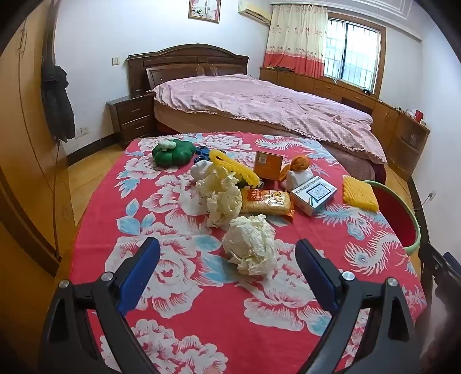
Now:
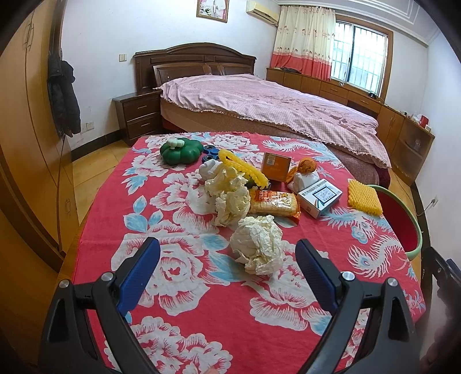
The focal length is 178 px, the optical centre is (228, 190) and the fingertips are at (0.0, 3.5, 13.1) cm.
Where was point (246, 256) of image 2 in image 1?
[239, 256]
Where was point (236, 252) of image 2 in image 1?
[229, 253]
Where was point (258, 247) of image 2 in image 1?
[250, 247]
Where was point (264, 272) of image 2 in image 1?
[257, 272]
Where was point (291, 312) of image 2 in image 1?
[287, 312]
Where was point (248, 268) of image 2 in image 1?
[241, 269]
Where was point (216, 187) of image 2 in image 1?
[207, 188]
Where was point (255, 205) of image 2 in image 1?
[247, 205]
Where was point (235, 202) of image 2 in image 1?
[227, 202]
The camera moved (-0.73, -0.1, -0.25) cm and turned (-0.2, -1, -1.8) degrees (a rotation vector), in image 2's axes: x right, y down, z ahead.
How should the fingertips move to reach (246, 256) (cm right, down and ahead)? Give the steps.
In image 1: (239, 256)
Lens distortion: small
With the camera's turn undone = (239, 256) rotated by (0.2, 1, 1.8) degrees = (240, 256)
Disparity in x = 240 - 246 = -6 px, too small to triangulate
Depth by eye ≈ 18.5 cm
Right of the camera ≈ 2.0 cm
Down from the camera ≈ 7.2 cm
From the fingertips = (right, down, depth) - fingertips = (2.0, 7.2, 18.5) - (0.0, 3.5, 13.1) = (2.0, 3.7, 5.4) cm
Would the fingertips close on that exact spot? no
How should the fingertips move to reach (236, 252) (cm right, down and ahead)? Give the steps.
In image 1: (229, 253)
Lens distortion: small
With the camera's turn undone = (229, 253) rotated by (0.2, 1, 1.8) degrees = (230, 252)
Disparity in x = 230 - 236 = -6 px, too small to triangulate
Depth by eye ≈ 19.7 cm
Right of the camera ≈ 0.9 cm
Down from the camera ≈ 7.2 cm
From the fingertips = (right, down, depth) - fingertips = (0.9, 7.2, 19.7) - (0.0, 3.5, 13.1) = (0.9, 3.7, 6.6) cm
Would the fingertips close on that exact spot? no
